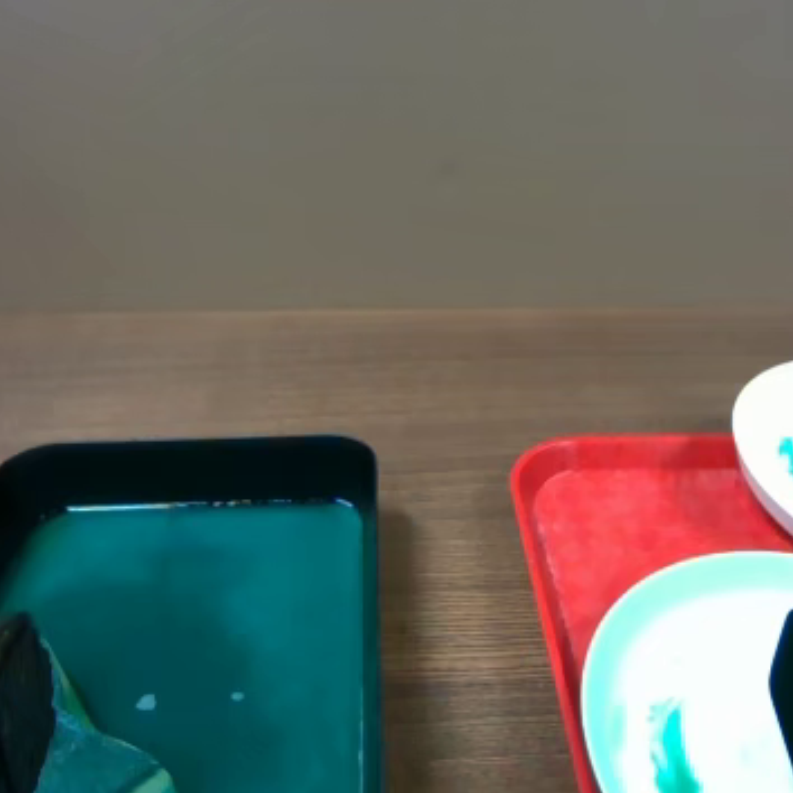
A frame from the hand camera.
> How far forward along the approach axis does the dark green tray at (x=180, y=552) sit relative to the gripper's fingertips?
Approx. 8.4 inches.
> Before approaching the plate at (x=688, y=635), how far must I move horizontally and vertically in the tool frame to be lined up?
In the end effector's frame, pointing the fingers straight at the plate at (x=688, y=635) calls for a shift of 4.6 inches right and 6.1 inches down.
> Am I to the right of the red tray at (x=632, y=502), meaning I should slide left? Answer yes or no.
No
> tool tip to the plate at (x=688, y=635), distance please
Approximately 9.9 inches.
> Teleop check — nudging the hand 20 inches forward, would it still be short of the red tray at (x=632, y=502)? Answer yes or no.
No
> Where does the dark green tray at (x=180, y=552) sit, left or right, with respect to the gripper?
I'd say left.
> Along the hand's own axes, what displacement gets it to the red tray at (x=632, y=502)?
It's 4.6 inches right, 5.9 inches down and 9.9 inches forward.
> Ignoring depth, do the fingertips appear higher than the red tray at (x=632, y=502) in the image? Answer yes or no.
No.
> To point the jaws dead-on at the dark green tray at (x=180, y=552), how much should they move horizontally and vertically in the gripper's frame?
It's 4.5 inches left and 6.0 inches down.
